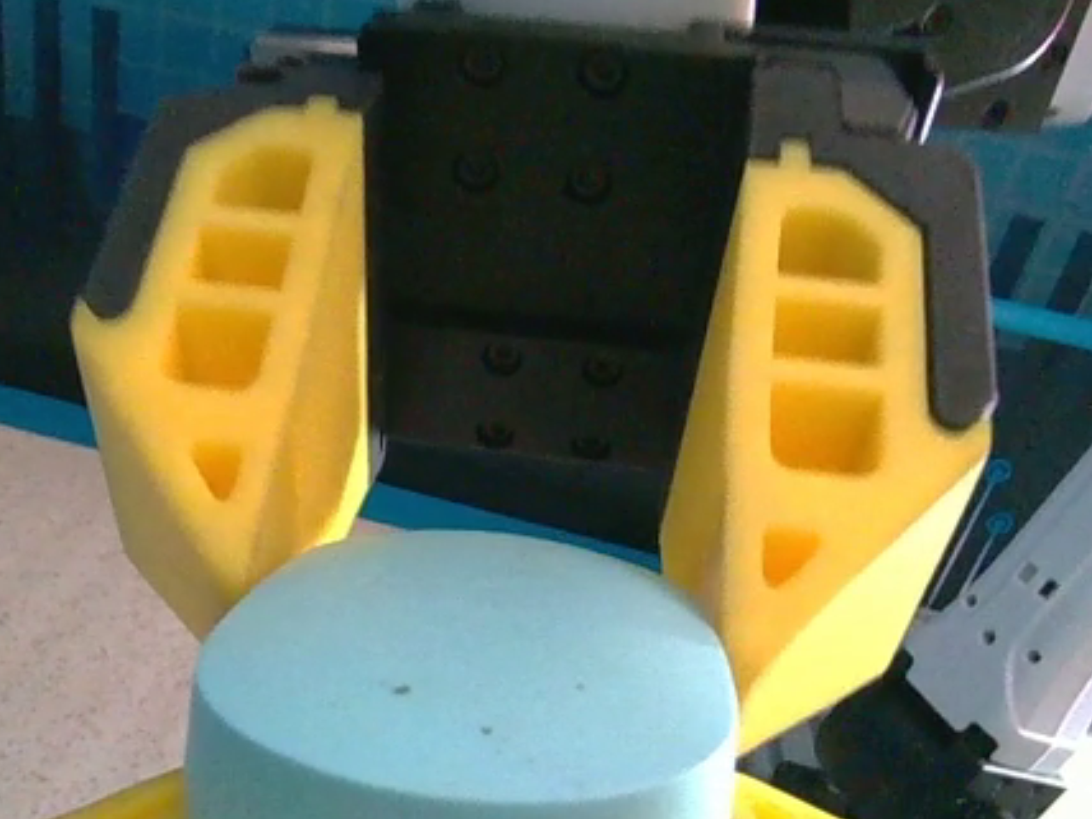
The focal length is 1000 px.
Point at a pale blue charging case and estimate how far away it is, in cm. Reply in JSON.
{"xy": [463, 738], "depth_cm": 6.4}
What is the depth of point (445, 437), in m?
0.167
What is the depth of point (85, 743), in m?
0.505
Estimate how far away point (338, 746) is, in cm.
6.2
